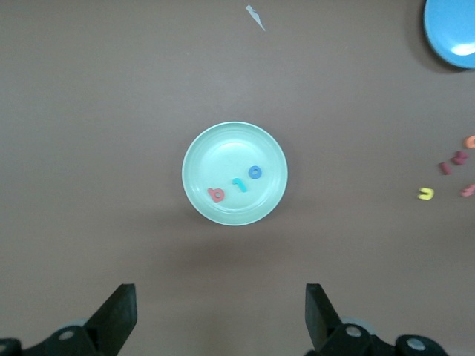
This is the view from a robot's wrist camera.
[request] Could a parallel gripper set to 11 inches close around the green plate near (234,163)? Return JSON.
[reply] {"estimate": true}
